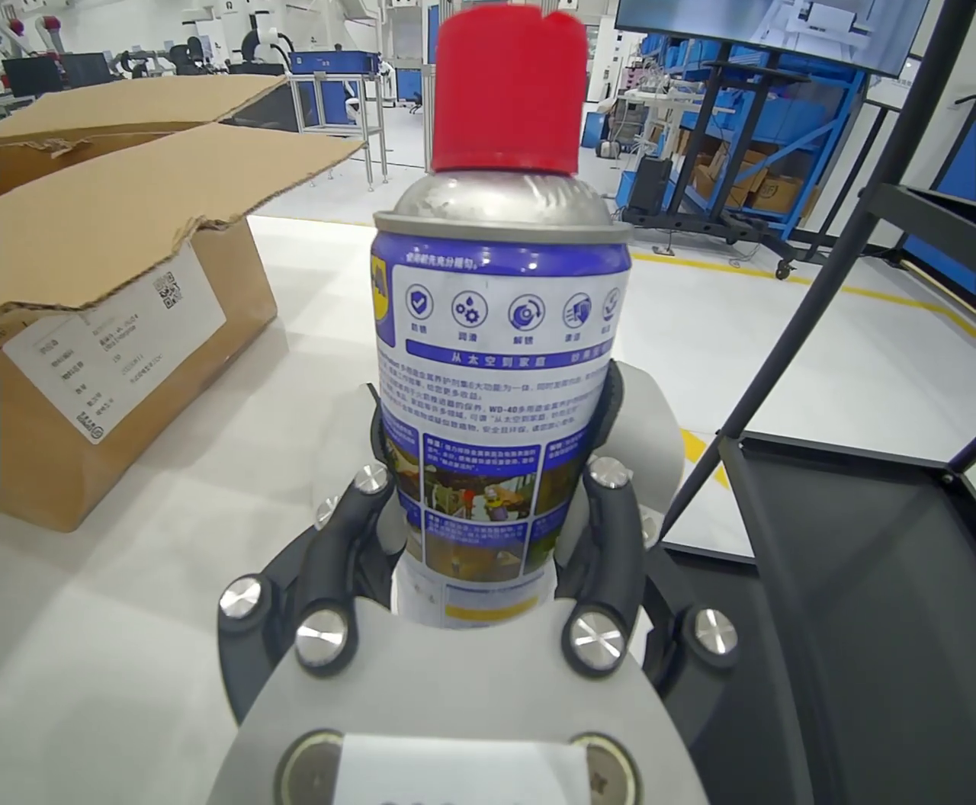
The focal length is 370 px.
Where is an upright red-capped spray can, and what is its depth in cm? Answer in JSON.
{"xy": [502, 319], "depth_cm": 6.8}
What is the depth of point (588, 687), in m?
0.051
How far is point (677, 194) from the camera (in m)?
2.137
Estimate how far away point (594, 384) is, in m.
0.084
